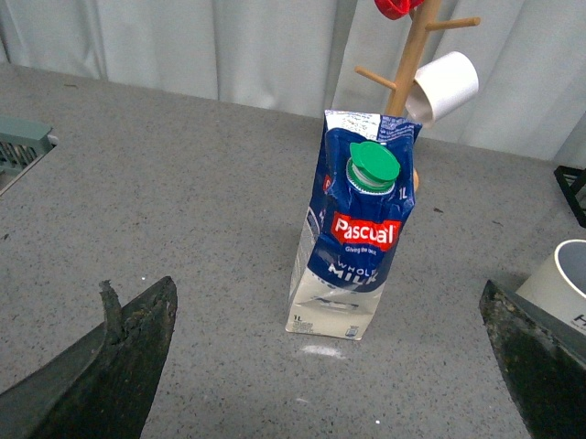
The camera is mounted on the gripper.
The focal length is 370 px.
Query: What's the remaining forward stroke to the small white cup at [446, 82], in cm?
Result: Approximately 37.0 centimetres.
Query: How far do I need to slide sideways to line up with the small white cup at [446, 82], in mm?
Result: Probably 169 millimetres to the right.
